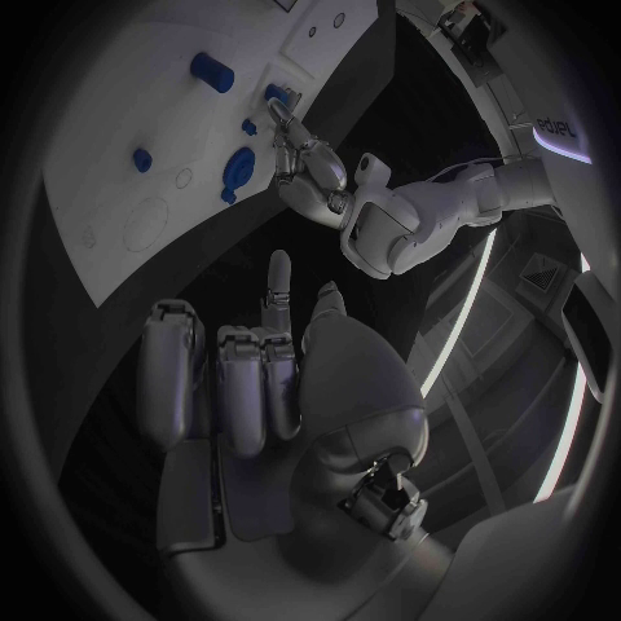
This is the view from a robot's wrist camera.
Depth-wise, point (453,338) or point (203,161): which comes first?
Point (203,161).

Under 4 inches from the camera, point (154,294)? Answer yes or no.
No.

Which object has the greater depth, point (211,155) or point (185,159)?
Point (211,155).

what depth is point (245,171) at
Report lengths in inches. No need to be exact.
9 inches.

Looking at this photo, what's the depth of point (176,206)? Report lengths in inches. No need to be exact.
7 inches.

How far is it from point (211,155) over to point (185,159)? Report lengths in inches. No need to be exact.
2 inches.

